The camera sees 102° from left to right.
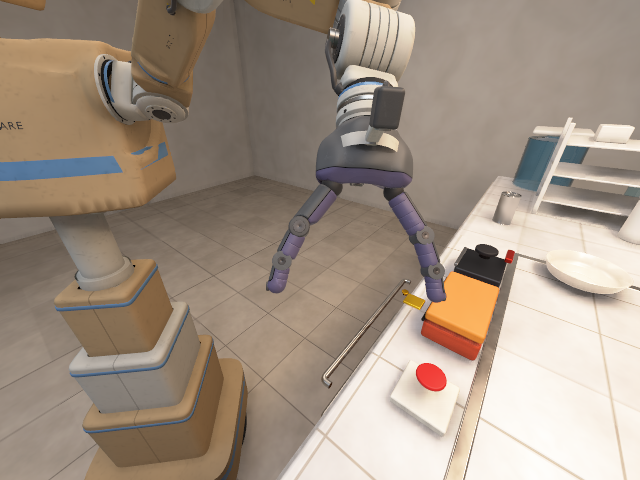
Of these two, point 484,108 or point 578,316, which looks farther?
point 484,108

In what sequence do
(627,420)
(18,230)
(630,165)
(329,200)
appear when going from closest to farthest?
(329,200)
(627,420)
(630,165)
(18,230)

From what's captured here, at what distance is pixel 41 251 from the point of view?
8.481 feet

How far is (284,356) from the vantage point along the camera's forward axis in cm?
156.4

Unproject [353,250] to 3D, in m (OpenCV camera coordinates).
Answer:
(0.335, 0.105, 2.613)

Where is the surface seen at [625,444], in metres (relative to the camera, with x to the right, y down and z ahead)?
(0.468, 0.313, 0.400)

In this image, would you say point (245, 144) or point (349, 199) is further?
point (245, 144)

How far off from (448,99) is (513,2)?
75.9 cm

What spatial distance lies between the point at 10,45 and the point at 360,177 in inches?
25.29

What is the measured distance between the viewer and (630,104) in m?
1.906

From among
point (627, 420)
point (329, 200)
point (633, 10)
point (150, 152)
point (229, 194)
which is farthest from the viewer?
point (229, 194)

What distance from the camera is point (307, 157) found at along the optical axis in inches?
157.28

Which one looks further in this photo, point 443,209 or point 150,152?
point 443,209

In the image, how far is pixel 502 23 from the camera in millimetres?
2152

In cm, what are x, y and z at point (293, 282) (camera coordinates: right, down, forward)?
(-22.1, 35.4, 217.2)

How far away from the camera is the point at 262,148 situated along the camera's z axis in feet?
14.919

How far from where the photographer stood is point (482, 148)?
2567mm

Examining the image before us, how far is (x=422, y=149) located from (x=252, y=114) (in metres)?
2.919

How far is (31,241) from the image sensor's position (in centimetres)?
275.7

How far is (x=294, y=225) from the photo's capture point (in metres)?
0.231

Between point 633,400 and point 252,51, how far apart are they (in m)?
4.848

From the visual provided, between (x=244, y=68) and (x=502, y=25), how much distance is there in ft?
11.296

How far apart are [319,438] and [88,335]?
2.332 ft
